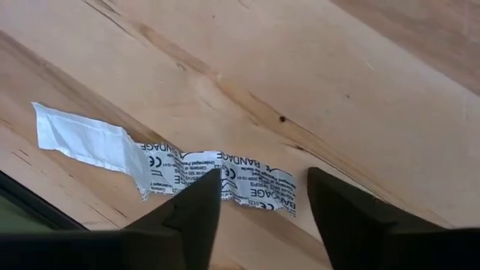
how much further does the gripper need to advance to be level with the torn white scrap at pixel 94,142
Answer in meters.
around 0.028 m
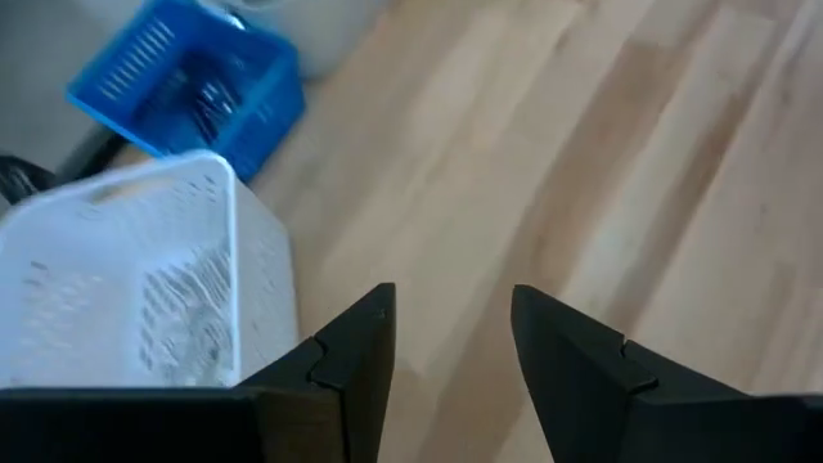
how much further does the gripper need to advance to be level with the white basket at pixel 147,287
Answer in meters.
around 0.172 m
